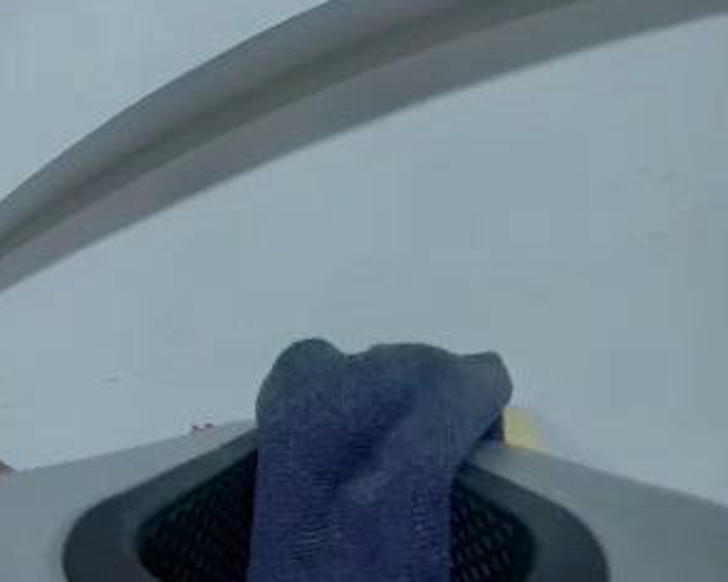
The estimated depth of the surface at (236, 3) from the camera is 477 millimetres.
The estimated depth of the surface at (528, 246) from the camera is 613 millimetres.
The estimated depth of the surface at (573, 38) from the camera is 532 millimetres.
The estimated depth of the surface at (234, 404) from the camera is 768 millimetres.
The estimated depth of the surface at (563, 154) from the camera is 575 millimetres.
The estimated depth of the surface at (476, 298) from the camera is 645 millimetres.
